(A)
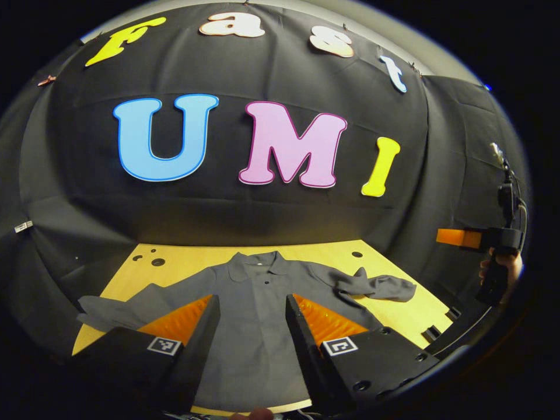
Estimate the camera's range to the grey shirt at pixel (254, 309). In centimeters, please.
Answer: 44.9
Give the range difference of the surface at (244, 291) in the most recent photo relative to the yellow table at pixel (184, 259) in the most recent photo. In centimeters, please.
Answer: -9.3
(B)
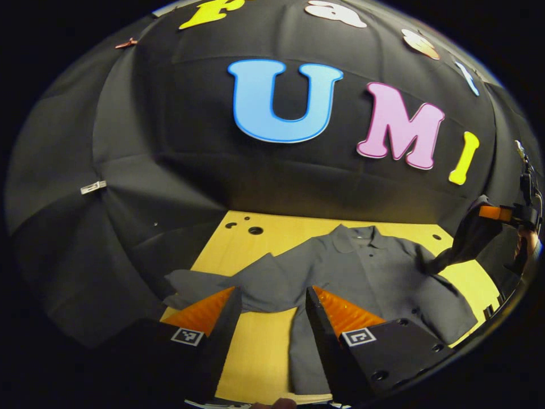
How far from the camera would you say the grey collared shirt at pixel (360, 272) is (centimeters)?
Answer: 45.0
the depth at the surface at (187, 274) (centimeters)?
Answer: 38.2
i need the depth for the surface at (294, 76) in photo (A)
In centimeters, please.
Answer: 45.2
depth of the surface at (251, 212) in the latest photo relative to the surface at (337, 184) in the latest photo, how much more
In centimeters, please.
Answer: 13.1
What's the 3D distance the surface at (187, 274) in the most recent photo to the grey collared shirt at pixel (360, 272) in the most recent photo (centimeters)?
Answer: 47.0
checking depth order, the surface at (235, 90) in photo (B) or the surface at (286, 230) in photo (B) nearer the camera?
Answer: surface at (235, 90) in photo (B)
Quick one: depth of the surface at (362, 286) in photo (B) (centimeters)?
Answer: 39.6
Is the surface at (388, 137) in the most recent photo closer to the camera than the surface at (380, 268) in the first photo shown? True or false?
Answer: True.
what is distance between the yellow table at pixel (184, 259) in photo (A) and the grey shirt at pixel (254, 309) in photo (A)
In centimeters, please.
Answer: 34.5
